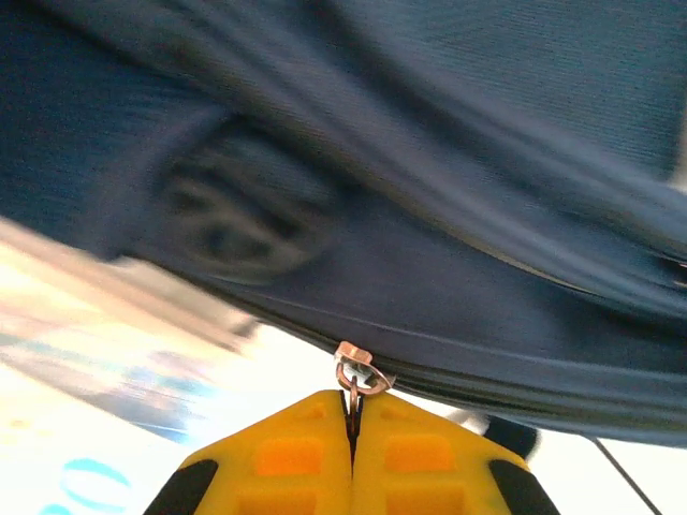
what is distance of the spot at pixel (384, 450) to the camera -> The depth is 68 mm.
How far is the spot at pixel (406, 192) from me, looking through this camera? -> Its depth is about 108 mm.
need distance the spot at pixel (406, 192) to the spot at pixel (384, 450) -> That's roughly 63 mm.
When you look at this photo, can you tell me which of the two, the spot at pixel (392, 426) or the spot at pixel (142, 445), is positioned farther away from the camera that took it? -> The more distant is the spot at pixel (142, 445).
